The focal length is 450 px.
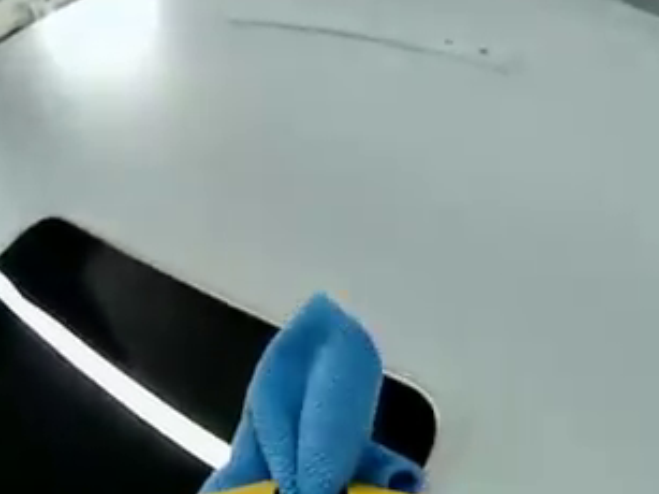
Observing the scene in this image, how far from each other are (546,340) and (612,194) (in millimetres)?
124

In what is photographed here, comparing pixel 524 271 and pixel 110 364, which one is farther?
pixel 524 271

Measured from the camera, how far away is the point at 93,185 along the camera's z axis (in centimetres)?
23.7

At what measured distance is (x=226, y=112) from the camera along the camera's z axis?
0.935ft

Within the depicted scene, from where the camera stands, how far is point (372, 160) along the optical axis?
24.3cm

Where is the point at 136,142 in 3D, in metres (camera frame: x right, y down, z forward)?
(-0.121, -0.069, 0.266)

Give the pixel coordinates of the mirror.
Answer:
[91, 445]

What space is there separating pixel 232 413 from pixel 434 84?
266 millimetres

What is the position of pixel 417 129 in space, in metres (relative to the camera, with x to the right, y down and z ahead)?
(0.054, -0.071, 0.266)

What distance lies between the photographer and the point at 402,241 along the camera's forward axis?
20.0cm

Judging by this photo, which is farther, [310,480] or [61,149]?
[61,149]

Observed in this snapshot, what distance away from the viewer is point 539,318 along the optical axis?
0.170 m

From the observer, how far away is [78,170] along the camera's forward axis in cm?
24.9

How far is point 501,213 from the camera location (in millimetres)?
214

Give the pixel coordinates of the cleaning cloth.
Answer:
(310, 424)

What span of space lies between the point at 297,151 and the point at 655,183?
9.13 inches

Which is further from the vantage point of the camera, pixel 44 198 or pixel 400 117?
pixel 400 117

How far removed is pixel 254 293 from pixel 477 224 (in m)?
0.109

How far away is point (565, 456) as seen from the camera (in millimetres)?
130
